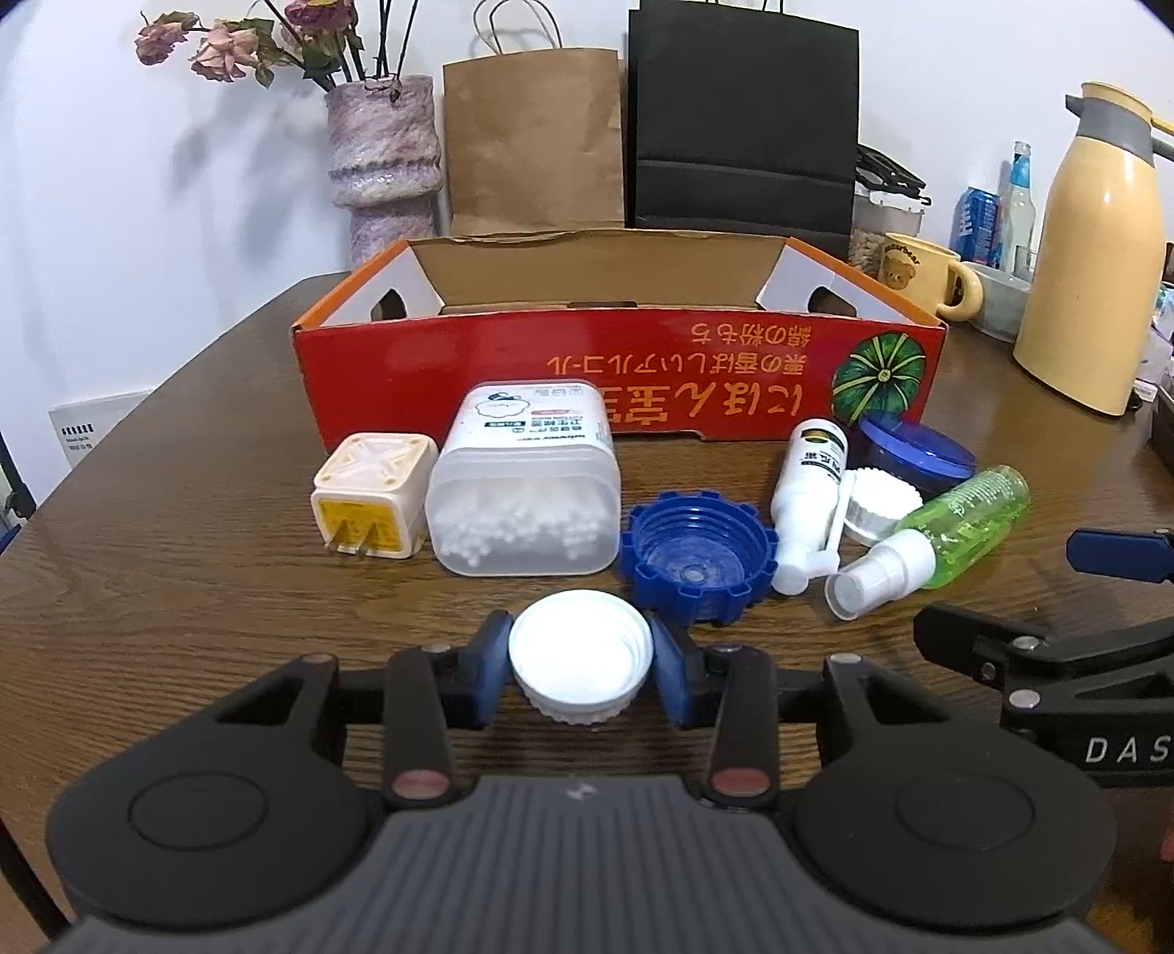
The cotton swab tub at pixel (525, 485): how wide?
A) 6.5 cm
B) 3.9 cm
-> A
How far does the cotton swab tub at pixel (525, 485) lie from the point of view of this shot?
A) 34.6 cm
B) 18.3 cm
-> B
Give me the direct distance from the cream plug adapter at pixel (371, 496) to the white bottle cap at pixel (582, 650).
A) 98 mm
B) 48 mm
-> A
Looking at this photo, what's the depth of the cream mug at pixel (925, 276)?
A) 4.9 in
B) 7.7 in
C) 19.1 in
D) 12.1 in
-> C
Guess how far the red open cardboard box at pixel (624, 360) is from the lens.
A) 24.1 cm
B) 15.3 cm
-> A
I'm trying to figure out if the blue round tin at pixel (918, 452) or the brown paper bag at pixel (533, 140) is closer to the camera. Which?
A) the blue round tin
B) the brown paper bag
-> A
